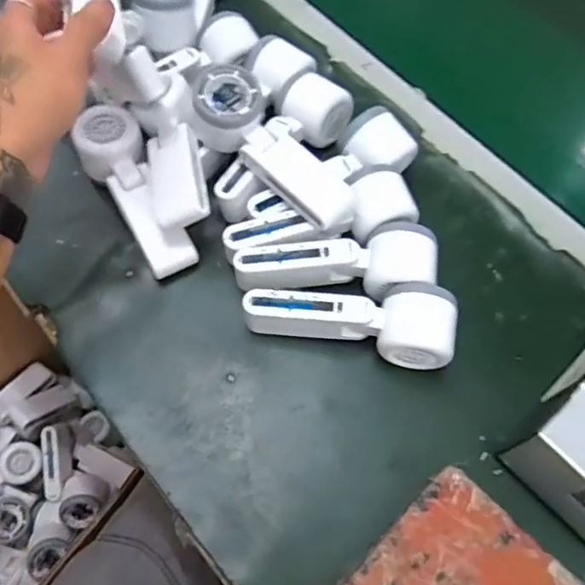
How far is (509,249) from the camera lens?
53.5 centimetres

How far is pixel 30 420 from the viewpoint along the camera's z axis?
0.860 metres

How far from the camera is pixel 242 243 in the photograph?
19.08 inches

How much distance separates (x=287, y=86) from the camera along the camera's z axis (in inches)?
21.47

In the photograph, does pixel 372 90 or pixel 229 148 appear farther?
pixel 372 90

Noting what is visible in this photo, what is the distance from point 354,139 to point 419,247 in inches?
4.82

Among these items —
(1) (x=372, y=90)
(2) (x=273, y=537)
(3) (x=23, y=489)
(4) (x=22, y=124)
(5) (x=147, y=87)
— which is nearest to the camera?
(4) (x=22, y=124)

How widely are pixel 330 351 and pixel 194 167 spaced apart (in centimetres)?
19.3

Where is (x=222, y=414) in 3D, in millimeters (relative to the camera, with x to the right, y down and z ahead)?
(-56, 97, 462)

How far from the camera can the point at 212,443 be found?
1.476ft

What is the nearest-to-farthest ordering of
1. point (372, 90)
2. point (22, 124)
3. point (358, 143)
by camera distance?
point (22, 124) → point (358, 143) → point (372, 90)

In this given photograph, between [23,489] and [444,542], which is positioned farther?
[23,489]

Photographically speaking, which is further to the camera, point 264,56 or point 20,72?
point 264,56

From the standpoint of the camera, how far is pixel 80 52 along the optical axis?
38.0 cm

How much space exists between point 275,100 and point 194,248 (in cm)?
17.0

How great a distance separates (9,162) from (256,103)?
0.211 metres

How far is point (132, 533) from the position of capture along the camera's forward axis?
1.742ft

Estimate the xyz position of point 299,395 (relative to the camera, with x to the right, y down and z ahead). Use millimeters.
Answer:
(6, 83, 464)

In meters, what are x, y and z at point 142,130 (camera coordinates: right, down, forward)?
(-0.136, -0.147, 0.523)

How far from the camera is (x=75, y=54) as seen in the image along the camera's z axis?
37.7 centimetres

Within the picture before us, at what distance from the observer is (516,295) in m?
0.515

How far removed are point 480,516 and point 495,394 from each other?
10.8 cm

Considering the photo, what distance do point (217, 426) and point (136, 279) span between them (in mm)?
149
